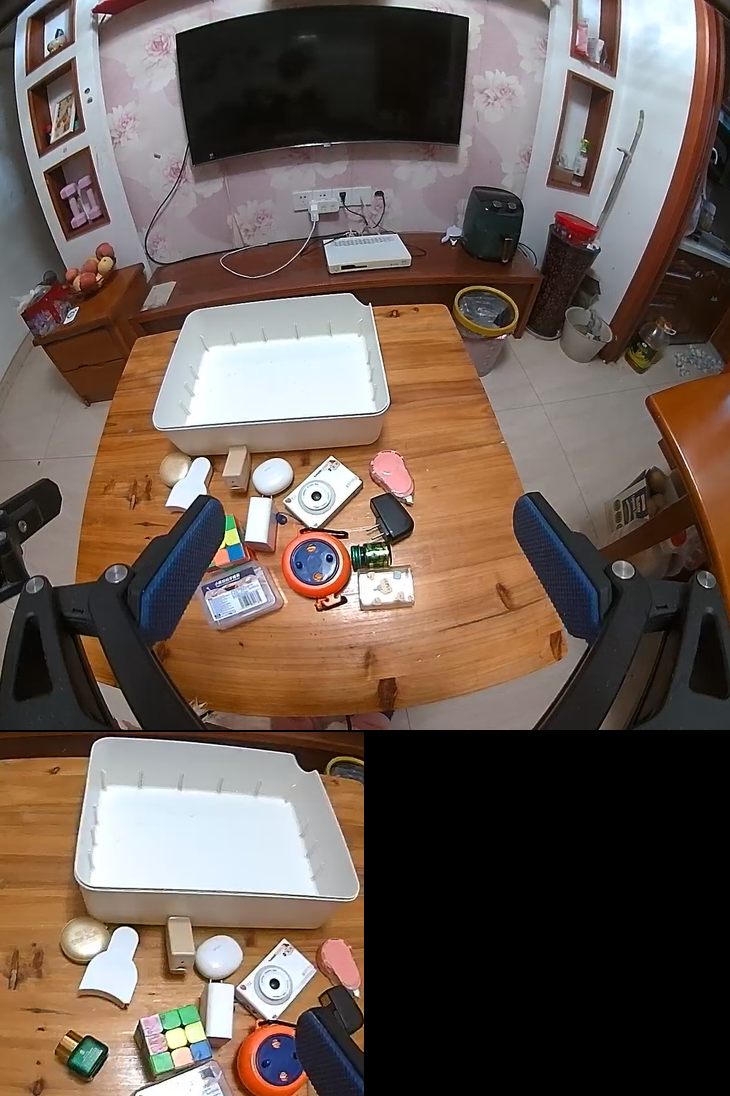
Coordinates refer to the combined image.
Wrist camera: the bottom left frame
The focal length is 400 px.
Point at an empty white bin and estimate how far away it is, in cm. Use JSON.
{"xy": [216, 827], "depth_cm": 53.2}
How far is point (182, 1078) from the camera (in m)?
0.33
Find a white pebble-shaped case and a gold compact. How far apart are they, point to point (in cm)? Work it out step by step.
White pebble-shaped case: at (217, 956), depth ≈ 40.8 cm
Gold compact: at (84, 938), depth ≈ 42.1 cm
Offset across the image ≈ 14.1 cm
Depth offset = 42.1 - 40.8 = 1.3 cm
Total distance = √(offset across the image² + depth offset²) = √(14.1² + 1.3²) = 14.2 cm
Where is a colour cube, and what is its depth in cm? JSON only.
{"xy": [174, 1039], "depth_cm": 33.0}
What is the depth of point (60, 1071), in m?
0.36
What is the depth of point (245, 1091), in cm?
35.3
